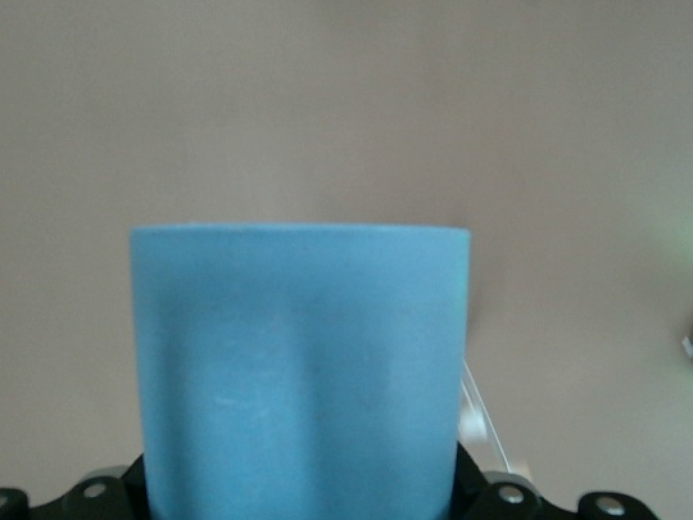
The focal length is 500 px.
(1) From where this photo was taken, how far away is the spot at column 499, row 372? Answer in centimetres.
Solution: 60.4 centimetres.
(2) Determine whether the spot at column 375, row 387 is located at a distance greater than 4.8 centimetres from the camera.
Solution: Yes.
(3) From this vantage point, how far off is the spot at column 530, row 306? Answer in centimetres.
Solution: 56.1 centimetres.
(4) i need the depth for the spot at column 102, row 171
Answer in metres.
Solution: 0.437 metres.
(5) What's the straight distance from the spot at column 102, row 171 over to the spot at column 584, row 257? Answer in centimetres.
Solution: 49.0 centimetres.
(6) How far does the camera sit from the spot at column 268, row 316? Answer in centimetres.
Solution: 8.3 centimetres.
